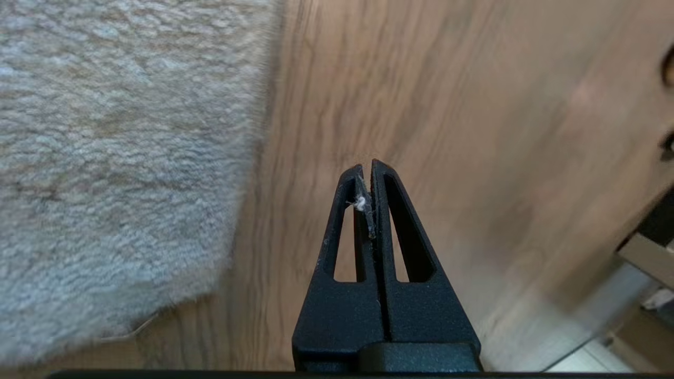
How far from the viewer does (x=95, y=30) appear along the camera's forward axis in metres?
0.117

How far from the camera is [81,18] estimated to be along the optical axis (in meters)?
0.113
